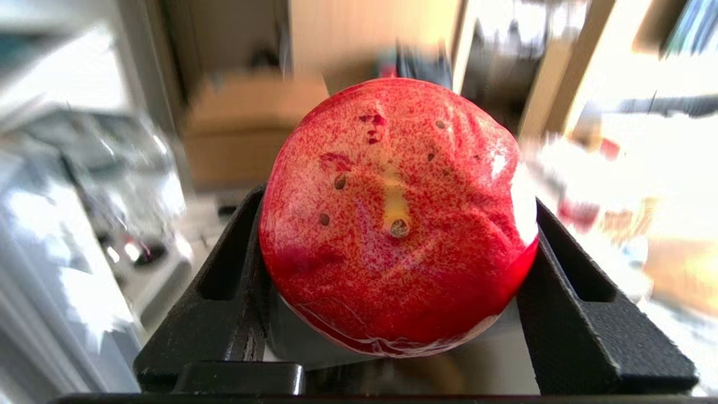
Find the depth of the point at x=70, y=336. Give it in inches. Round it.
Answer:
Roughly 11 in
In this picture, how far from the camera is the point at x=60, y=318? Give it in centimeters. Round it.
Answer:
Roughly 28 cm
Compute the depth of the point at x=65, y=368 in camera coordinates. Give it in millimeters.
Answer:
Roughly 291 mm
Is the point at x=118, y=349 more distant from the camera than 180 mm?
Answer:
Yep
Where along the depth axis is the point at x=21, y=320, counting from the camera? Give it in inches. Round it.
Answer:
Roughly 10 in
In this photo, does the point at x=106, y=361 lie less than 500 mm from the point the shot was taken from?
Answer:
Yep
